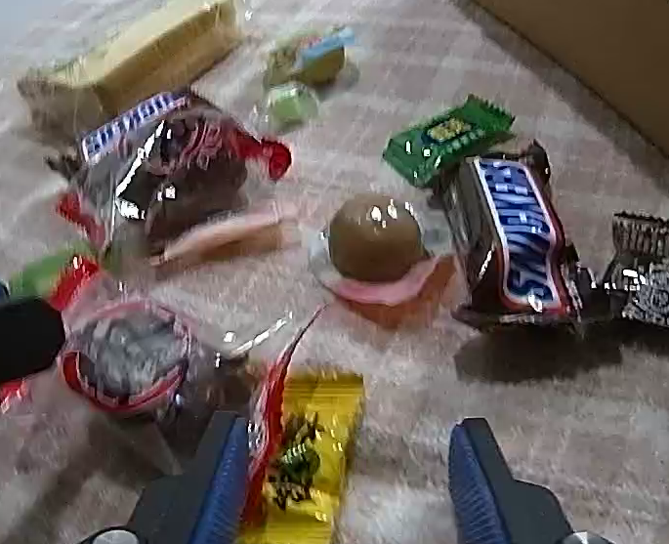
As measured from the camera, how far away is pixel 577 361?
0.457ft

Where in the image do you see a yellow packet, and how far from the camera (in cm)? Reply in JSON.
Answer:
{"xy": [304, 464], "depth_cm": 12.5}

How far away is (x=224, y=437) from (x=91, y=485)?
0.06m

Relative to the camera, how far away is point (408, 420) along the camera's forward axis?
13.8 cm

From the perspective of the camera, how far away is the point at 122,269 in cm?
17.3

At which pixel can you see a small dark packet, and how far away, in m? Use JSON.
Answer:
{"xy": [655, 272], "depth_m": 0.144}

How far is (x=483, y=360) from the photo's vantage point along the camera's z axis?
0.14 meters

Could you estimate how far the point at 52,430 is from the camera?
0.503ft

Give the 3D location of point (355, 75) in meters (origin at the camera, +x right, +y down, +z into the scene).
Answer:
(0.009, -0.086, 0.254)

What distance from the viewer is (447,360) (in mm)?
147

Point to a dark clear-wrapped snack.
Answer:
(135, 360)

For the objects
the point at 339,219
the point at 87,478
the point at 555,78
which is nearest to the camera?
the point at 87,478

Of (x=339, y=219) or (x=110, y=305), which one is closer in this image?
(x=110, y=305)

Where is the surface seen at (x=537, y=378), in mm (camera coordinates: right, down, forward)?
(49, 26, 139)

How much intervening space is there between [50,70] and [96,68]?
36 millimetres

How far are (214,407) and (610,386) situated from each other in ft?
0.31

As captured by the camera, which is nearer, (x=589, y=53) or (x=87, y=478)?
(x=87, y=478)

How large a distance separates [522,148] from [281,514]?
147 mm

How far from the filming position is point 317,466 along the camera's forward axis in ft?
0.41

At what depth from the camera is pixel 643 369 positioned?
13.4 cm
